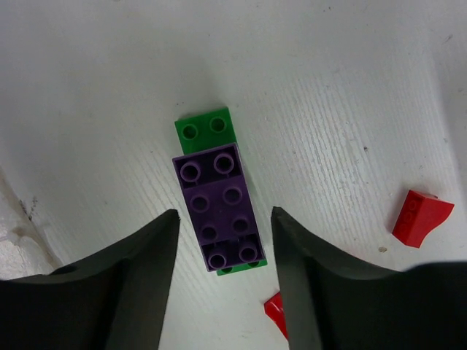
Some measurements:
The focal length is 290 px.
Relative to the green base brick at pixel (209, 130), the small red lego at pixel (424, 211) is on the right in the image.
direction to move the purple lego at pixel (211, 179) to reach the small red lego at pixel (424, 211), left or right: right
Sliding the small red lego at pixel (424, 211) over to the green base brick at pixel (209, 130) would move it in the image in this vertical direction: up.
